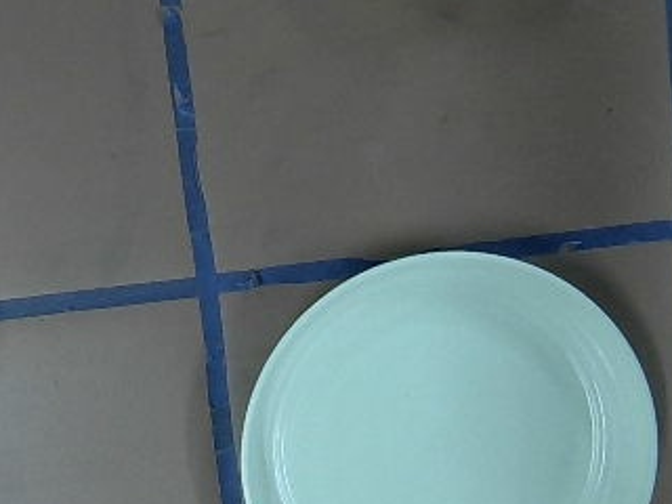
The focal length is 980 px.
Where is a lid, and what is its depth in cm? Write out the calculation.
Location: (450, 439)
Opposite edges: (242, 453), (656, 453)
Size in pixels = 656 - 242 = 414 px
True size ~ 20.4 cm
Depth = focal length * true size / size in pixels = 980 * 20.4 / 414 = 48.3 cm
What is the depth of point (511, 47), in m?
0.47
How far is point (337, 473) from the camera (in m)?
0.49
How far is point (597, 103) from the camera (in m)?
0.47
